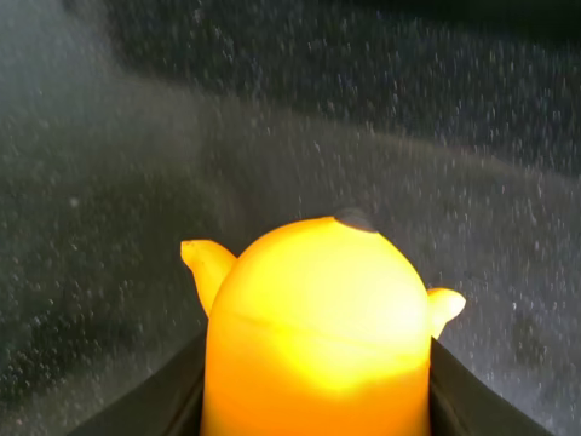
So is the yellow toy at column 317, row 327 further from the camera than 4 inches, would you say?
No

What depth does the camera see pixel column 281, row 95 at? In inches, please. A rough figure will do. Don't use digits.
Nine inches

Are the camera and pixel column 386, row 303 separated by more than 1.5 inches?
Yes

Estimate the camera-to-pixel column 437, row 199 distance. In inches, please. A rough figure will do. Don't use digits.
Eight inches

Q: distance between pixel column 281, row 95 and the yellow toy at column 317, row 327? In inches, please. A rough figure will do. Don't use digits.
Seven inches

